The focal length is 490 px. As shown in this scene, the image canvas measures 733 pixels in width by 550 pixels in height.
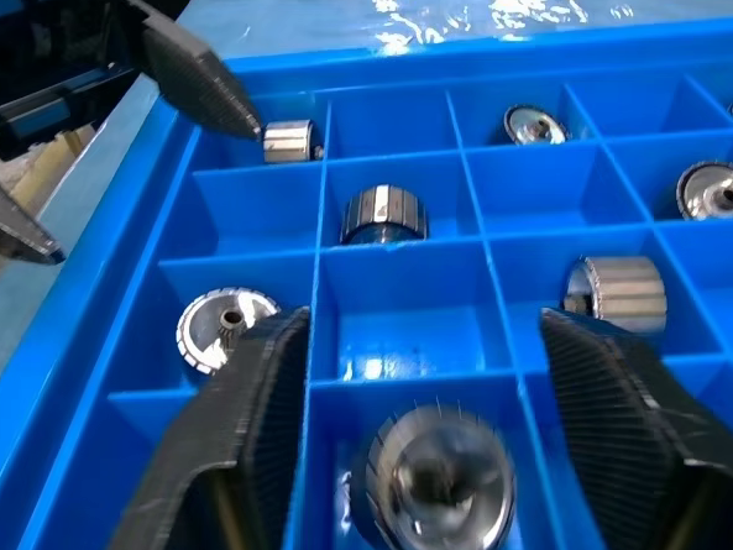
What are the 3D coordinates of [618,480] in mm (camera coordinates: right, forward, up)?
(37, 71, -30)

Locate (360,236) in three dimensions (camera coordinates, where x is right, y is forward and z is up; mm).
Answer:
(-2, 171, 13)

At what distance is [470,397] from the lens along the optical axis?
5.02 inches

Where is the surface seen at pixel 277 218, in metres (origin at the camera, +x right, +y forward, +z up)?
(-0.036, 0.196, 0.023)

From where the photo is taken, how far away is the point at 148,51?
15.2cm

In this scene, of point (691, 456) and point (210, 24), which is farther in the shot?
point (210, 24)

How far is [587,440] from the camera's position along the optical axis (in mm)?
81

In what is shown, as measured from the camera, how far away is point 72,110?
161mm

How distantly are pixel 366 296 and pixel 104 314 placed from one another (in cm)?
8.1

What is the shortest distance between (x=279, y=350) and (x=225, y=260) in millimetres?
85

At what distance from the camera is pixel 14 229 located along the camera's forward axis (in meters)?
0.115

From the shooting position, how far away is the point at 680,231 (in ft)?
0.511

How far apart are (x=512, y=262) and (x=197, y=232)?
0.116 m

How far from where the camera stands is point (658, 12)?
348 millimetres

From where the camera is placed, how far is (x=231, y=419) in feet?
0.214

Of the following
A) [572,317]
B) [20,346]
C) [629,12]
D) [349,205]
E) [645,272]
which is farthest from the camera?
[629,12]

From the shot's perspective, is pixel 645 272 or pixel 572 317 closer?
pixel 572 317

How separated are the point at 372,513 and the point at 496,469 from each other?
0.096ft

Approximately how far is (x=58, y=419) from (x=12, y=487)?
0.057 feet

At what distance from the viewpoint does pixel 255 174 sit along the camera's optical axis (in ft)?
0.609

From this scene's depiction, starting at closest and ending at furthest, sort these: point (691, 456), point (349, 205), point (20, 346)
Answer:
point (691, 456), point (20, 346), point (349, 205)

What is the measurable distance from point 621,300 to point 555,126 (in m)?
0.095

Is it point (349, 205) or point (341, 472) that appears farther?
point (349, 205)
